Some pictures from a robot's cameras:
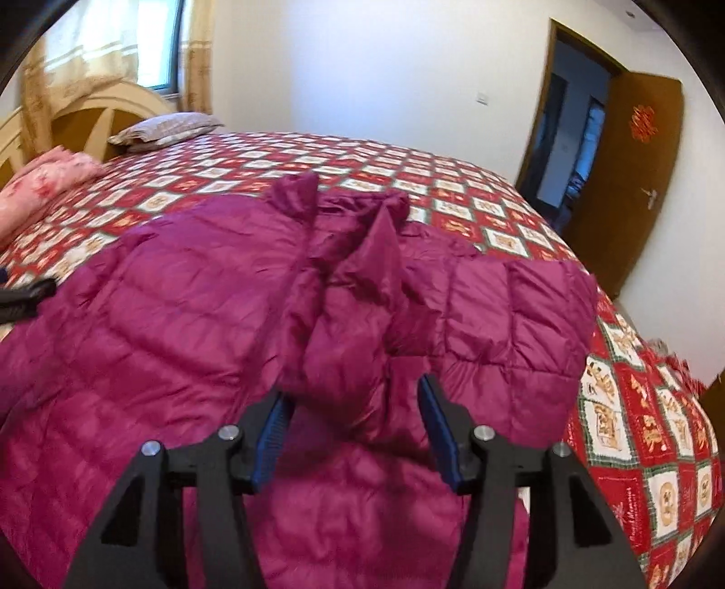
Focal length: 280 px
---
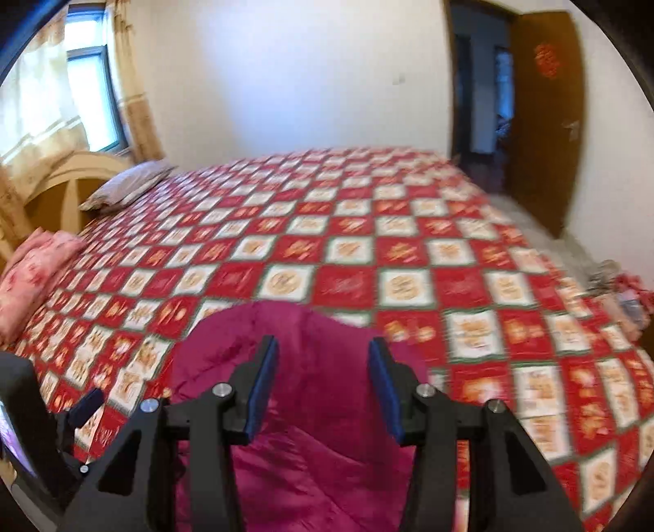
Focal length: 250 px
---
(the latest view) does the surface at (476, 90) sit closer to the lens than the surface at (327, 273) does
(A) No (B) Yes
A
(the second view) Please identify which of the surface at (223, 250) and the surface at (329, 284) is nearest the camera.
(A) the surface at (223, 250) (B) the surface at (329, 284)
B
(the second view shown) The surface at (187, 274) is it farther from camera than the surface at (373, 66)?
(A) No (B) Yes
A
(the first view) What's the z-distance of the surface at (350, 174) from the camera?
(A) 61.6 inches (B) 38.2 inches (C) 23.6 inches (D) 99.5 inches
C
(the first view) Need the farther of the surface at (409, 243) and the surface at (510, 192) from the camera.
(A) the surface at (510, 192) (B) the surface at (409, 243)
A
